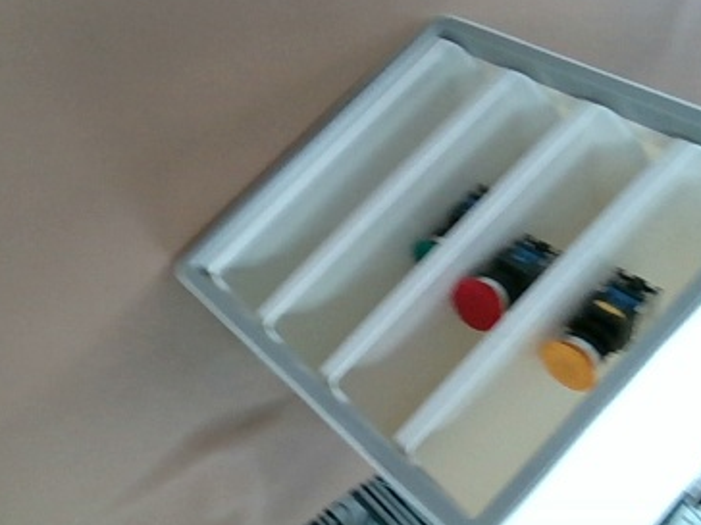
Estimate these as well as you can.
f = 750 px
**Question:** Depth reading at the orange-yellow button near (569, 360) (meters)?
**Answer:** 0.474 metres

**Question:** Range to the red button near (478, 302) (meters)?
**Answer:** 0.496 metres

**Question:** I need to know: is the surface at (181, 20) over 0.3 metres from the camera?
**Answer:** yep

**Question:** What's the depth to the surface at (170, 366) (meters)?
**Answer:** 0.586 metres

